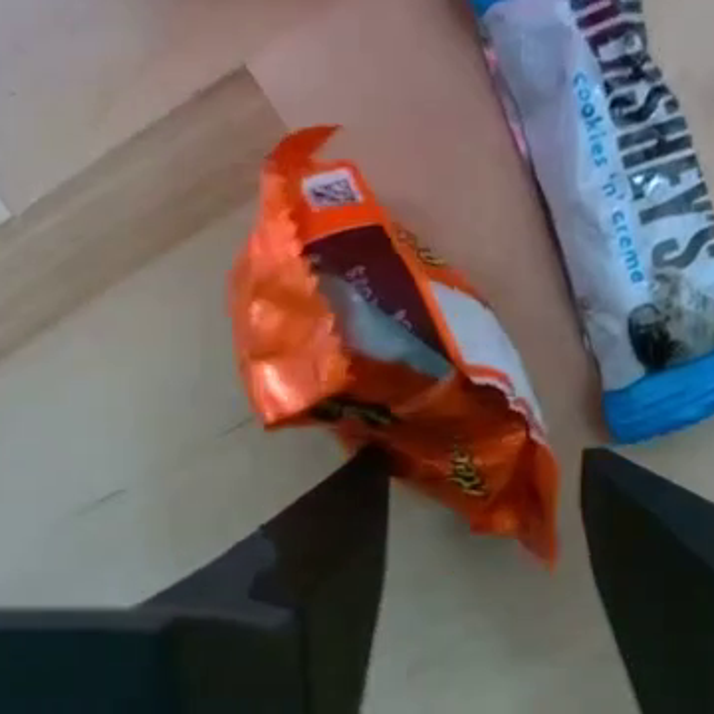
[request] Suppose a toy car drives from the blue-and-white candy at 631,219 straight to the photo's right side. Does it have to cross the middle of the photo?
[reply] No.
[request] Suppose the orange candy at 383,357 gets towed away from the blue-and-white candy at 631,219. Which side of the orange candy at 383,357 is at the front, right or left?
[reply] Left.
[request] A graduated filter darkens the photo progressively toward its top edge. Which of the blue-and-white candy at 631,219 or the orange candy at 383,357 gets darkened more?
[reply] The blue-and-white candy.
